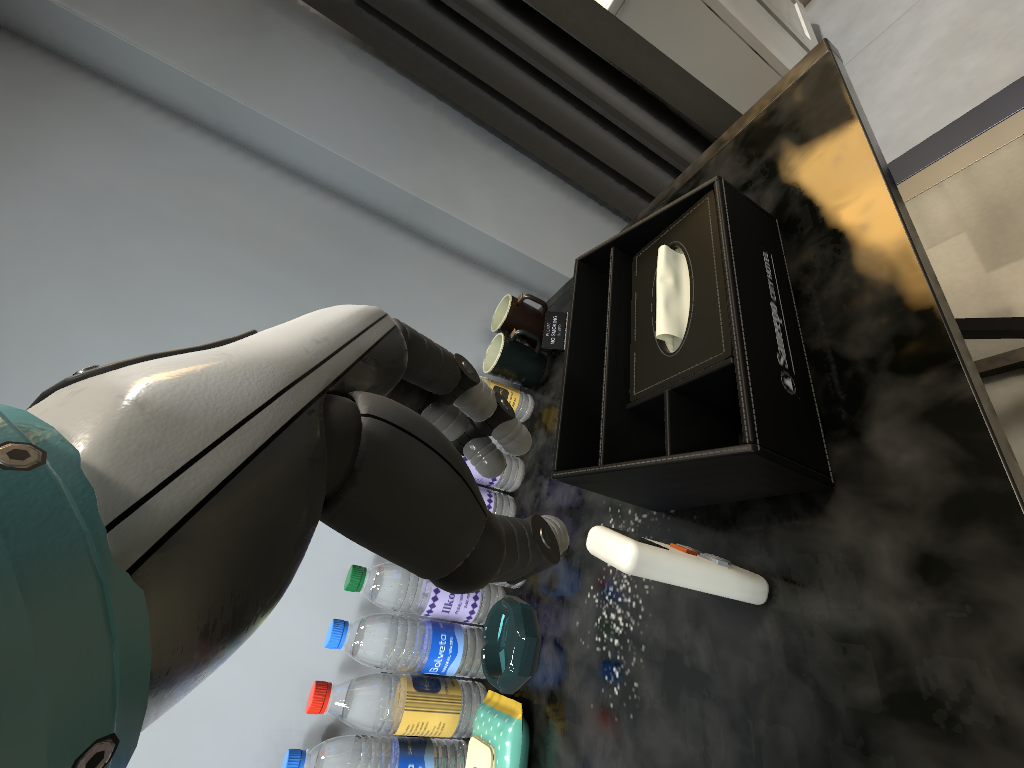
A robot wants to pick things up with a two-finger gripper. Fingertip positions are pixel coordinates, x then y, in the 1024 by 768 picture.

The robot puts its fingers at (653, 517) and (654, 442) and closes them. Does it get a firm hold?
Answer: No

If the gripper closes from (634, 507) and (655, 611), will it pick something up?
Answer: Yes

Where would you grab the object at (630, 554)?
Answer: [[633, 587], [648, 523]]

